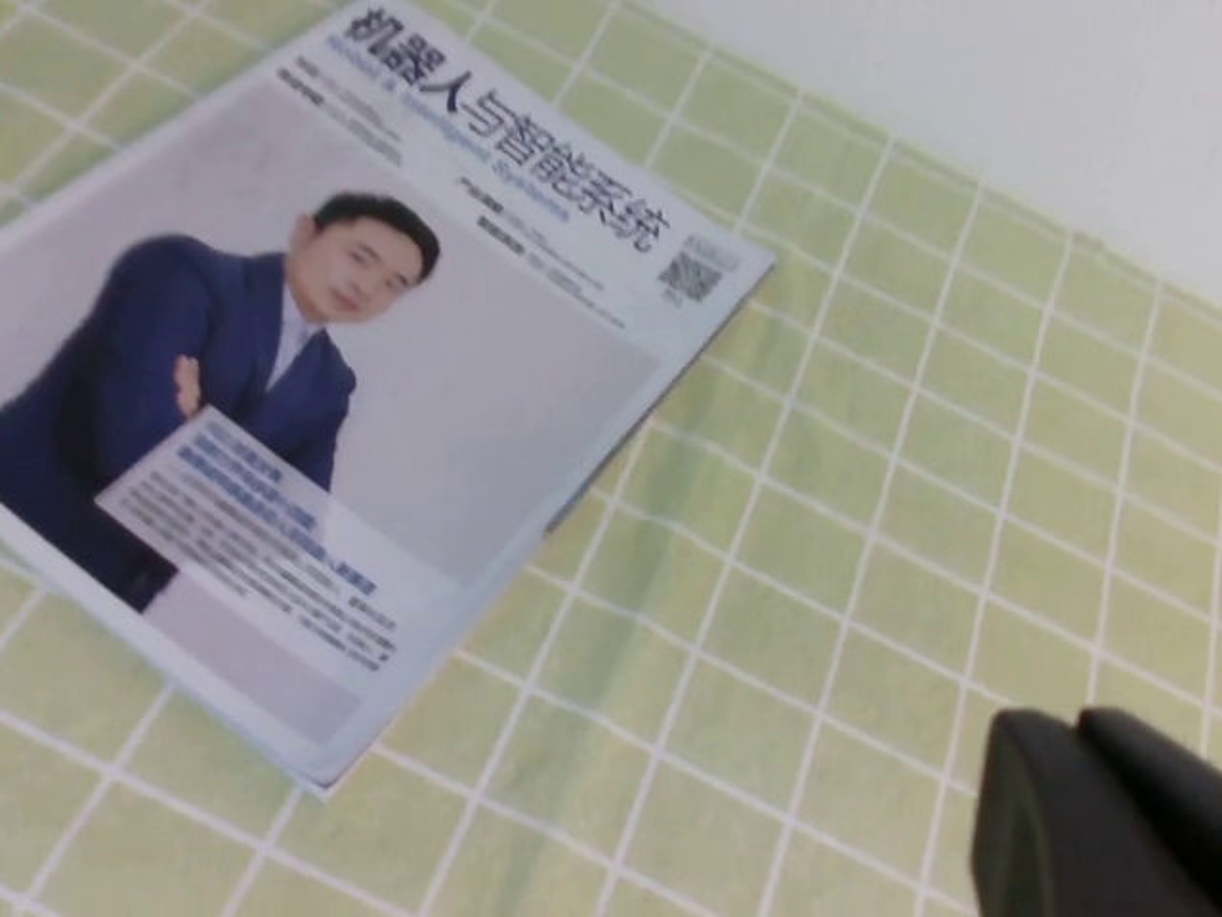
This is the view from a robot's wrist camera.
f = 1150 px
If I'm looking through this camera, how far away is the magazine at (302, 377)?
15.9 inches
